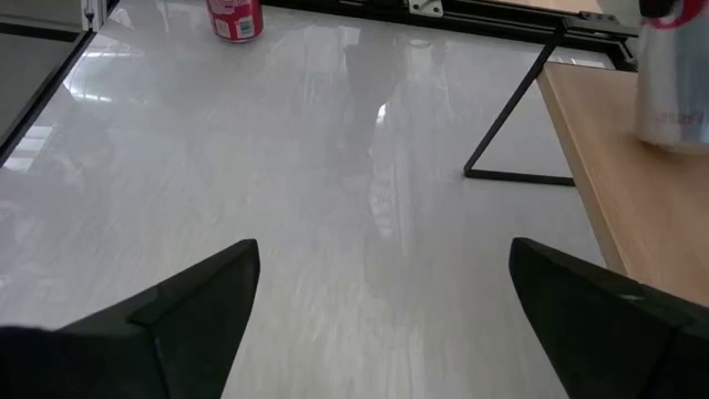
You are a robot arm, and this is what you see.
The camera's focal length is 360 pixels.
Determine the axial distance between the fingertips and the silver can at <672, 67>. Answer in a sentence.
Ignoring sideways offset, the silver can at <672, 67> is ahead of the fingertips along the gripper's axis by 11.3cm.
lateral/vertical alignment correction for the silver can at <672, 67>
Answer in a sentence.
The sideways and vertical offset from the gripper's axis to the silver can at <672, 67> is 16.6cm to the right and 5.5cm up.
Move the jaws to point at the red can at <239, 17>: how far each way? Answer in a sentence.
To point right at the red can at <239, 17>, I need to shift 15.1cm to the left and 11.2cm up.
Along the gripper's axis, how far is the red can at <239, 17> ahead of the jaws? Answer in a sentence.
Measured along the approach axis, the fingertips are short of the red can at <239, 17> by 39.8cm.
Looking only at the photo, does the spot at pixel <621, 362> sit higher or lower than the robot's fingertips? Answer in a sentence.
In the photo, the spot at pixel <621, 362> appears lower than the robot's fingertips.
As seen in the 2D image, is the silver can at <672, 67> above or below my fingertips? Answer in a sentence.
In the 2D image, the silver can at <672, 67> is above the fingertips.
